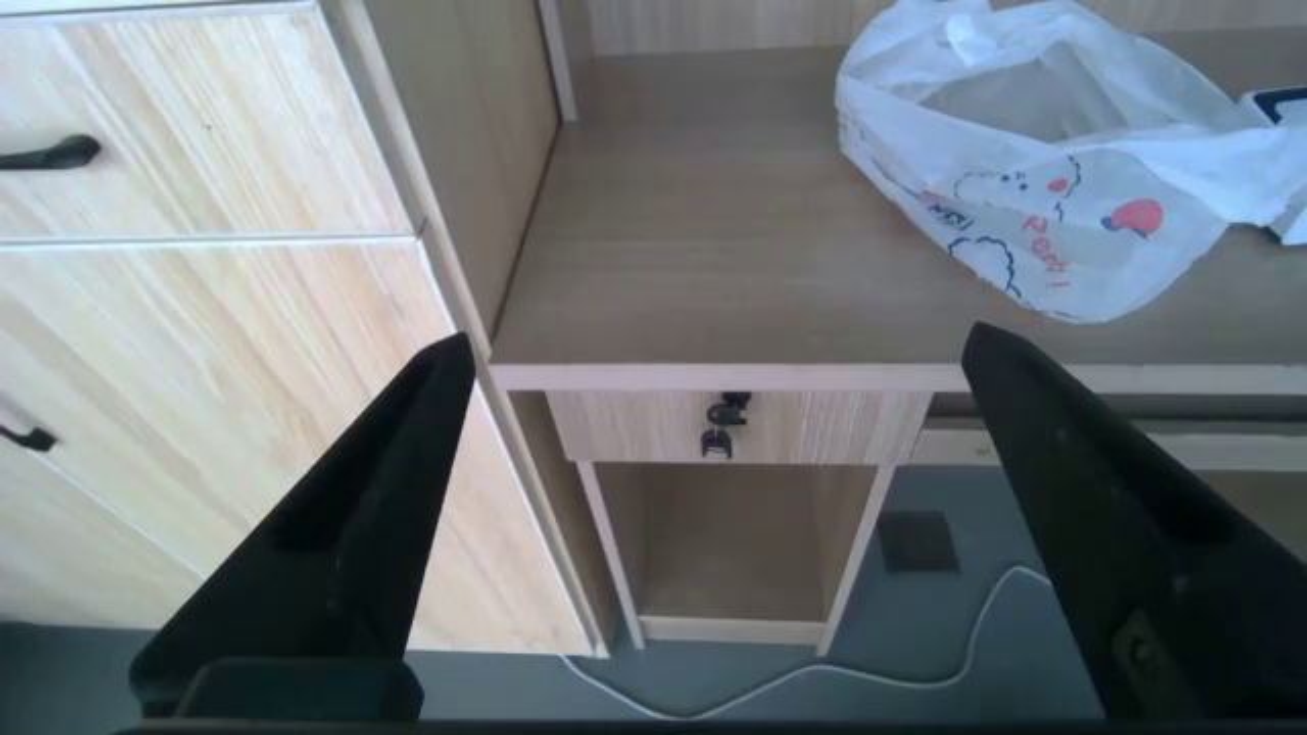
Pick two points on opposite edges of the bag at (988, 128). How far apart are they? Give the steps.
Real size ≈ 25.7 cm
Edge pixels: (842, 67), (1226, 228)
Apparent size = √((1226 - 842)² + (228 - 67)²) = 416 px
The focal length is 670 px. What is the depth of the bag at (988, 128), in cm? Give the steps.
Distance = focal length × real size / apparent size = 670 × 25.7 / 416 = 41.4 cm
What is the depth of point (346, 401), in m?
0.500
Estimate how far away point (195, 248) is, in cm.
39.1
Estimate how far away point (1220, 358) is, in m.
0.425
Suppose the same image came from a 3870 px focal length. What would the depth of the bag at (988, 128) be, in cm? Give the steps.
Distance = focal length × real size / apparent size = 3870 × 25.7 / 416 = 239.1 cm
